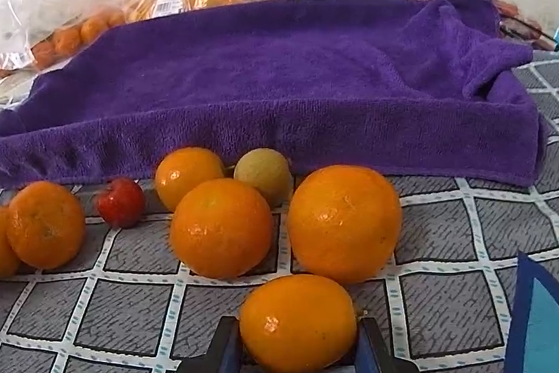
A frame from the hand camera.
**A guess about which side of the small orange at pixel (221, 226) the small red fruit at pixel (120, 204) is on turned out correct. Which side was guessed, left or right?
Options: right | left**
left

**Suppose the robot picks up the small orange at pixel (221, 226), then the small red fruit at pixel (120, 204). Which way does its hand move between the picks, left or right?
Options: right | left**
left

